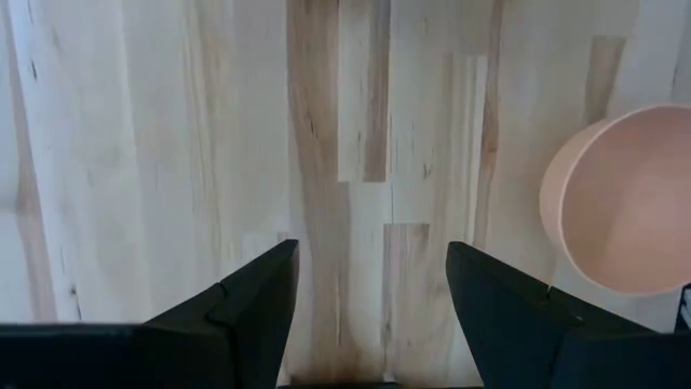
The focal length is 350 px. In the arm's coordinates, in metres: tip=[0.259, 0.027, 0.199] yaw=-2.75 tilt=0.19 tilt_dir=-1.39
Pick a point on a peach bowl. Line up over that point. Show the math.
Peach bowl: at (624, 200)
Going straight down, the gripper lands at: (350, 179)
Gap right in the picture: about 0.271 m
Gap up in the picture: about -0.022 m
Picture right, in the arm's axes = (cos(yaw), sin(yaw)) = (cos(-2.75), sin(-2.75)) = (-0.924, -0.382)
Picture up, in the arm's axes = (-sin(yaw), cos(yaw)) = (0.382, -0.924)
Move = gap right * picture right + gap up * picture up = 0.271 * (-0.924, -0.382) + (-0.022) * (0.382, -0.924) = (-0.259, -0.083) m
New position = tip + move = (0.259, 0.027) + (-0.259, -0.083) = (0.000, -0.056) m
Distance to move = sqrt((-0.259)^2 + (-0.083)^2) = 0.272 m
Lined up already (within 0.02 m)? 0.272 >= 0.02, so no
